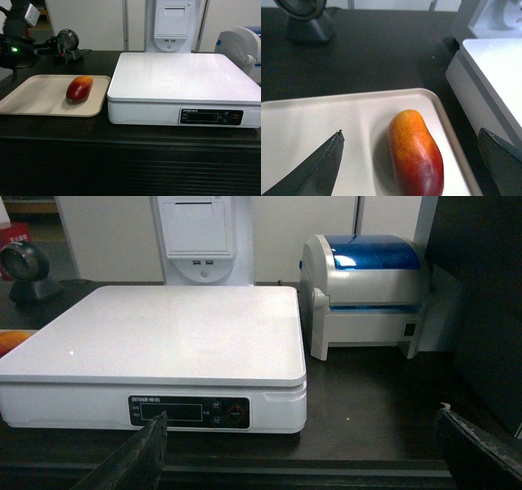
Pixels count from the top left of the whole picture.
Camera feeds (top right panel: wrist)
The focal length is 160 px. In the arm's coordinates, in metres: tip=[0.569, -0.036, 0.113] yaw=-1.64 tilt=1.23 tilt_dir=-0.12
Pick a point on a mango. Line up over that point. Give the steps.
Mango: at (416, 153)
Going straight down, the gripper lands at: (393, 180)
Offset right in the image ≈ 0.021 m
Offset up in the image ≈ 0.023 m
Image right, in the arm's axes = (cos(yaw), sin(yaw)) = (cos(-1.64), sin(-1.64)) = (-0.069, -0.998)
Image up, in the arm's axes = (-sin(yaw), cos(yaw)) = (0.998, -0.069)
Move = offset right × image right + offset up × image up = 0.021 × (-0.069, -0.998) + 0.023 × (0.998, -0.069) = (0.022, -0.023) m
New position = tip + move = (0.569, -0.036) + (0.022, -0.023) = (0.591, -0.059) m
Length of the move = √(0.022² + (-0.023)²) = 0.032 m
Already lined up (within 0.02 m)? 0.032 ≥ 0.02, so no
